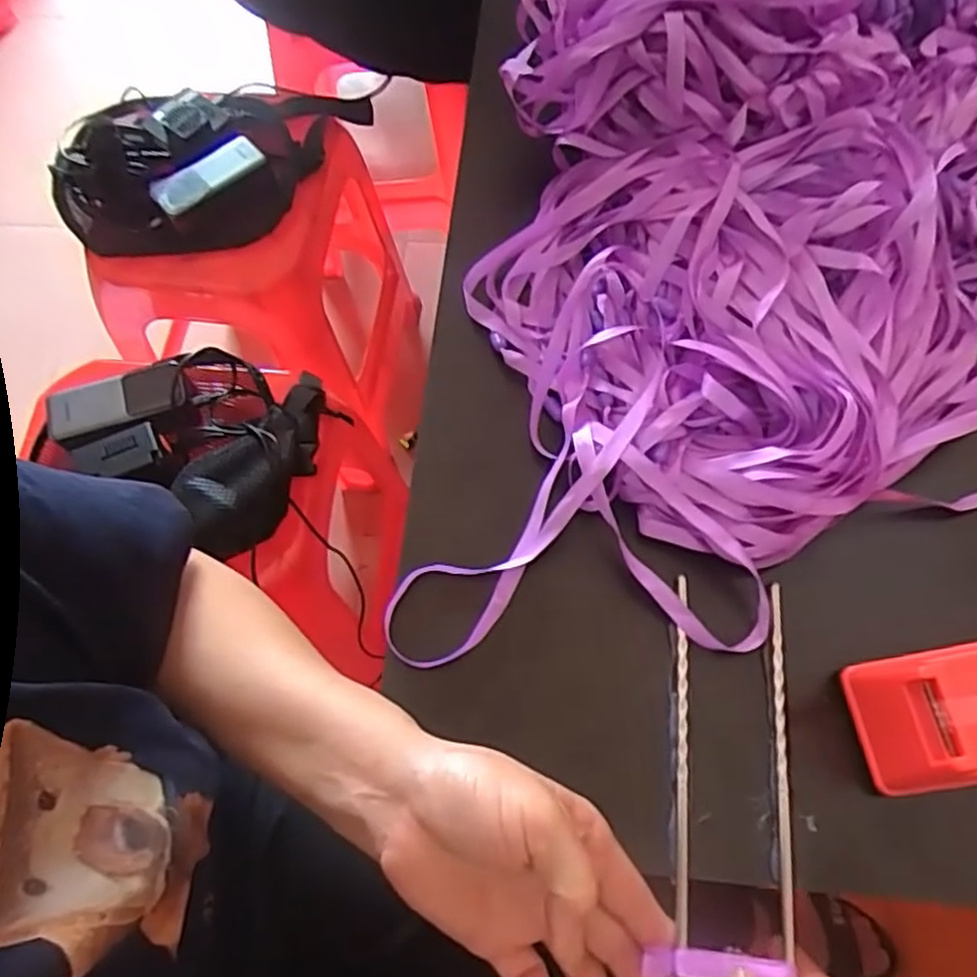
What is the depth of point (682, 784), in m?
0.352
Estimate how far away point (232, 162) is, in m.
0.840
